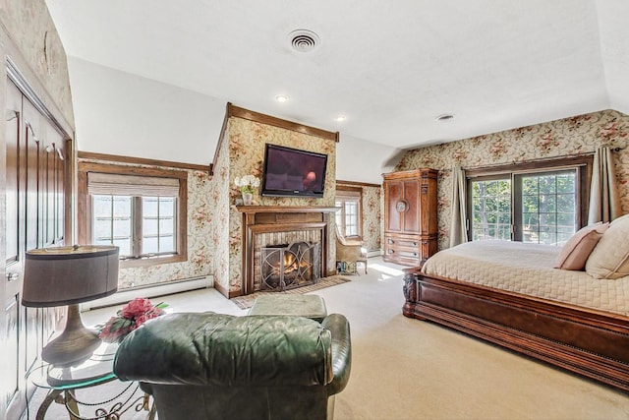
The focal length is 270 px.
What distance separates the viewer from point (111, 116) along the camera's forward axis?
3.12 m

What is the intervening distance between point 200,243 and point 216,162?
1290 millimetres

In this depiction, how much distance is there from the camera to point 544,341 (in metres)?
2.21

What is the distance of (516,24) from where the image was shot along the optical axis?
202 centimetres

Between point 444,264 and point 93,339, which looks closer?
point 93,339

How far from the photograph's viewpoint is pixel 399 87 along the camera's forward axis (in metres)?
3.09

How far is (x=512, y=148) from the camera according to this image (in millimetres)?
4773

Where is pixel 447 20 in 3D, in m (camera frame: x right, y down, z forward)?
(0.98, -1.40, 1.98)

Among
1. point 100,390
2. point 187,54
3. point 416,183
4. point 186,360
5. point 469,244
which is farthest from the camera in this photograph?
point 416,183

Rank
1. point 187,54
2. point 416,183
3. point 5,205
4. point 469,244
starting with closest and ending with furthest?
point 5,205 → point 187,54 → point 469,244 → point 416,183

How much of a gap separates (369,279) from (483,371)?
2.63 m

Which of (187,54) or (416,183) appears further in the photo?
(416,183)

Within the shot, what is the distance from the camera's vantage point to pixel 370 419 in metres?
1.62

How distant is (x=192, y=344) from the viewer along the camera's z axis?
0.91 m

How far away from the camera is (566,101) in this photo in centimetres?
352

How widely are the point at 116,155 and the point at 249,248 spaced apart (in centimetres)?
212

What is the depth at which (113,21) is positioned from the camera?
199 centimetres

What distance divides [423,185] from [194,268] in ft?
15.1

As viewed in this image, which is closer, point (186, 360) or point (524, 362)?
point (186, 360)

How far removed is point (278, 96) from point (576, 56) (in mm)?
2970

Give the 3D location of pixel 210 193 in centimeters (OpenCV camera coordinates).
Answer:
(-167, -27, 432)

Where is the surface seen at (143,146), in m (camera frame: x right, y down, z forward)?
(-2.28, -0.85, 3.59)

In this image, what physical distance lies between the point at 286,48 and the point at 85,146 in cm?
284
